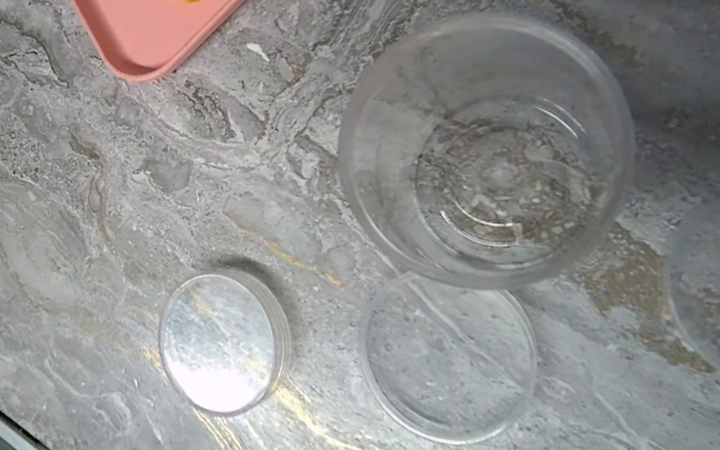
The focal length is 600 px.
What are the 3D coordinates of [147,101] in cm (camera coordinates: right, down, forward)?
(-11.7, -6.4, 31.4)

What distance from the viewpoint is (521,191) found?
271 mm

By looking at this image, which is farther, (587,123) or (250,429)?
(250,429)

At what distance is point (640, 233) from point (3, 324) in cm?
33.3

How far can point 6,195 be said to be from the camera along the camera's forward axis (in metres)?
0.34

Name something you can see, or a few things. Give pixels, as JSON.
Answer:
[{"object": "empty clear tub", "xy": [483, 150]}]

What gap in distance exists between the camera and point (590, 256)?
0.27 meters

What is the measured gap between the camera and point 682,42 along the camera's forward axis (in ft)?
0.85

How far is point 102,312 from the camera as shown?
1.049ft

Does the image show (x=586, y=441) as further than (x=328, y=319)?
No

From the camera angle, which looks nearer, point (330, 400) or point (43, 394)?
point (330, 400)

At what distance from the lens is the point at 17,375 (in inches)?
13.24

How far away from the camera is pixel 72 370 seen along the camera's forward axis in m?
0.33

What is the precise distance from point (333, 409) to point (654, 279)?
13.0cm

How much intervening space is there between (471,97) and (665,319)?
0.10m

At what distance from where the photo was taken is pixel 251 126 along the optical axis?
0.981 feet

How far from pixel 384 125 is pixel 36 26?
0.754ft

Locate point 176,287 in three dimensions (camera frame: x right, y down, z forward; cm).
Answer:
(-9.7, 3.1, 30.8)
